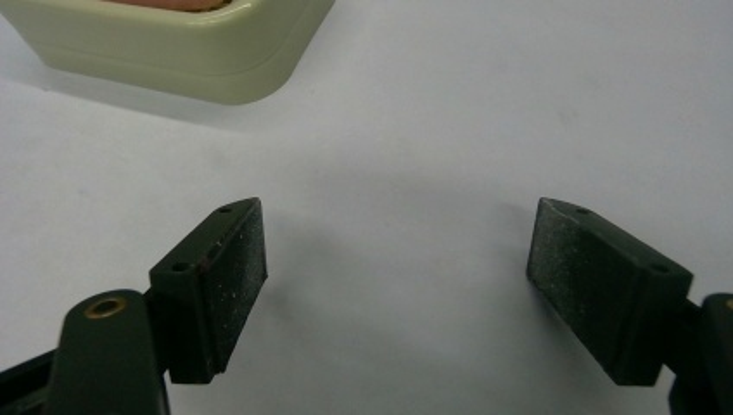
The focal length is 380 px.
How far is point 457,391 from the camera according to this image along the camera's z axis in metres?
0.092

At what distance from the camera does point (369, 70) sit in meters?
0.147

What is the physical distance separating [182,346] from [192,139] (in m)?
0.093

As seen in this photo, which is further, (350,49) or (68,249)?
(350,49)

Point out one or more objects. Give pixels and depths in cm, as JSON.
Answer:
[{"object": "dish", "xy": [172, 52], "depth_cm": 12.9}]

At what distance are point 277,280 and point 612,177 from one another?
108mm

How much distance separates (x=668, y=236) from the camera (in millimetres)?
107

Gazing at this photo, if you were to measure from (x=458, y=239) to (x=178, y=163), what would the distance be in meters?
0.099

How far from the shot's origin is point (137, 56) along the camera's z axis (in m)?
0.137

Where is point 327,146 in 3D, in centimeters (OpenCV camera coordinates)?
(-1.3, -2.1, 13.1)

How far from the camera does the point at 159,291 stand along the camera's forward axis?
0.061 m

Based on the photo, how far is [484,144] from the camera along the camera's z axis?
12.6 centimetres

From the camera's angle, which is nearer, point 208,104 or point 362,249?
point 362,249

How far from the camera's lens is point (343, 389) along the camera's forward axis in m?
0.094

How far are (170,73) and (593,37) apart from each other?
0.164 meters

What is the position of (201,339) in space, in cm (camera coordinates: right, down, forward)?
(-2.8, 2.2, 6.3)

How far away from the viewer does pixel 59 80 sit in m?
0.159

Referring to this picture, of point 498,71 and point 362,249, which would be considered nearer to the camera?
point 362,249
